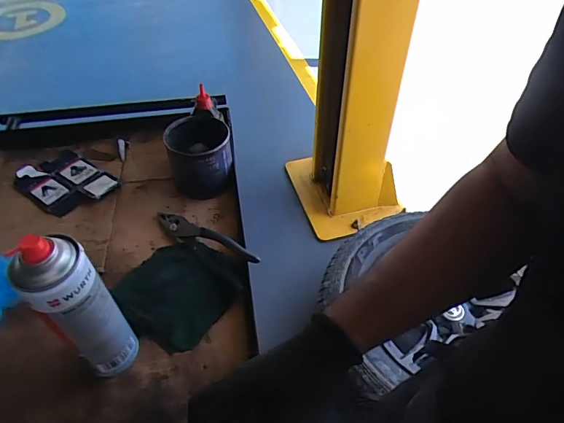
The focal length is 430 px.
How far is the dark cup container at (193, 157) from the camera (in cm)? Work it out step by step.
Opposite edges: (198, 114), (198, 199)
Real size ≈ 13.7 cm
Size in the image = 199 - 114 = 85 px
Depth = focal length · real size / size in the image = 430 · 13.7 / 85 = 69.3 cm
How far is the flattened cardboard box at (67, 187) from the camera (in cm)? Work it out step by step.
Opposite edges: (14, 181), (119, 185)
Real size ≈ 17.9 cm
Size in the image = √((119 - 14)² + (185 - 181)²) = 105 px
Depth = focal length · real size / size in the image = 430 · 17.9 / 105 = 73.3 cm
